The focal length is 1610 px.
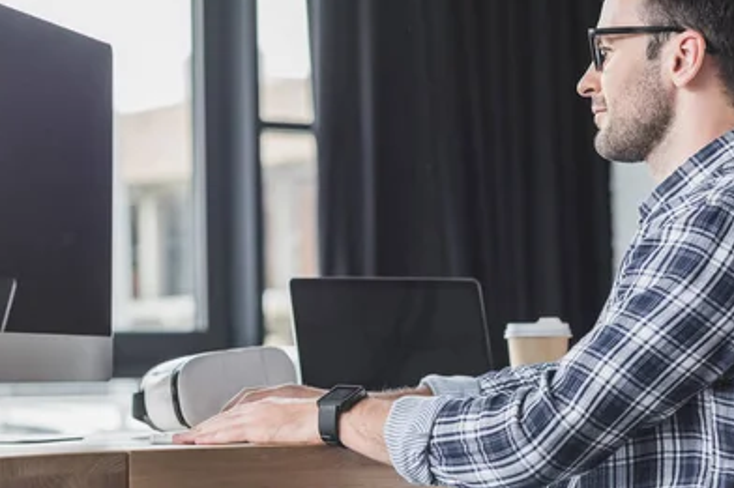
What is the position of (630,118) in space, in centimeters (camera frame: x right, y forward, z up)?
(30, 183, 14)

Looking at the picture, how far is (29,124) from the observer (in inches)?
79.7

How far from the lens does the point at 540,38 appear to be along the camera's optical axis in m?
3.76

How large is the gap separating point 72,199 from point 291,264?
1.45 m

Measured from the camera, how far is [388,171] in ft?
11.5

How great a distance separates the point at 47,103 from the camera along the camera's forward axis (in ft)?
6.83

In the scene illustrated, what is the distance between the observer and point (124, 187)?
11.6ft

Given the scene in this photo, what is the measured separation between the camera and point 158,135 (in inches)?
140

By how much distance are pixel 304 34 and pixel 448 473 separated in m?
2.16

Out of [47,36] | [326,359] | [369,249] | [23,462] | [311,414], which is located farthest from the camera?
[369,249]

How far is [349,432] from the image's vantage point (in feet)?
5.40

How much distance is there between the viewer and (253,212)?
3480 millimetres

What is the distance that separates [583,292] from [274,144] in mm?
809

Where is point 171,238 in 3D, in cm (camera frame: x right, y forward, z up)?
(-44, 356, 1)

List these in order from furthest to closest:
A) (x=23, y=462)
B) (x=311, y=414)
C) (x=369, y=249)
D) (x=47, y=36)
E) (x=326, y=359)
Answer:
(x=369, y=249) > (x=326, y=359) > (x=47, y=36) > (x=311, y=414) > (x=23, y=462)

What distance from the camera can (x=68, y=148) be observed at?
7.01 feet

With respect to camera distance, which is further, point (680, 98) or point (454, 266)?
point (454, 266)

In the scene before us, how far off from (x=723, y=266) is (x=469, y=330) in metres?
1.33

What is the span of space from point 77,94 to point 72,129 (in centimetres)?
6

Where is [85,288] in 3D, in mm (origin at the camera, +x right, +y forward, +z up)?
(-383, 2175, -61)

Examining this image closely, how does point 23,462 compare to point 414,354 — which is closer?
point 23,462

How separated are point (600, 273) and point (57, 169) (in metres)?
1.99
